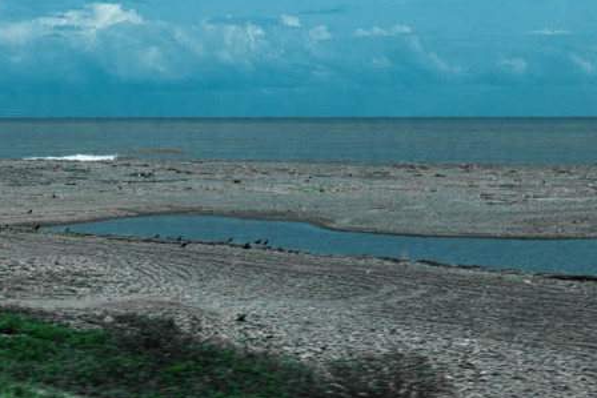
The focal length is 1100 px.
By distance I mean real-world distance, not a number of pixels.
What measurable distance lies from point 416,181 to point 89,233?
35.1 meters

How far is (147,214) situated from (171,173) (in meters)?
28.2

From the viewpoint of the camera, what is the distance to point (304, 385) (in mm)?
14691

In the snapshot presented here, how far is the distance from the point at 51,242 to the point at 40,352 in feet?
53.3

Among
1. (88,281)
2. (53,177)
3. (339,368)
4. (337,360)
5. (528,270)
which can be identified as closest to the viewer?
(339,368)

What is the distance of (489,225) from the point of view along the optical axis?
44.1 meters

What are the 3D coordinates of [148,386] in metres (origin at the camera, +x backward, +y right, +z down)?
(-14.55, -1.97, 2.46)

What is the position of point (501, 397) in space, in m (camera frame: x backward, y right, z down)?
(-15.07, 2.61, 2.57)

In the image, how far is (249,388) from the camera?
47.5 ft

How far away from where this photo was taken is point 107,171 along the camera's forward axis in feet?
259

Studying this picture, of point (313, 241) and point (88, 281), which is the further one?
point (313, 241)

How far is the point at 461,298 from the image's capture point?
23852 mm

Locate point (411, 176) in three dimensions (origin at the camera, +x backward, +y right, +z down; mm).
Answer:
(-75149, 7398, -1551)

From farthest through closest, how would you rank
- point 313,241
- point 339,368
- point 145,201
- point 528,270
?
point 145,201 → point 313,241 → point 528,270 → point 339,368

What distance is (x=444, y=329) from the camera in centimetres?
2007

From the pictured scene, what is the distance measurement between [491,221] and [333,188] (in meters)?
18.7

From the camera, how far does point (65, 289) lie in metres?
23.4

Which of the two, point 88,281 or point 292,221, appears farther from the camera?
point 292,221

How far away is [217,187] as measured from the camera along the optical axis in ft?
210

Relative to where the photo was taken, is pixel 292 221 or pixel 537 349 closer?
pixel 537 349

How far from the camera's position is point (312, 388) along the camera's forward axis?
45.5ft

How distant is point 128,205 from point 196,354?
35.8 meters

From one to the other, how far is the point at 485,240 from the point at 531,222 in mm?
5537
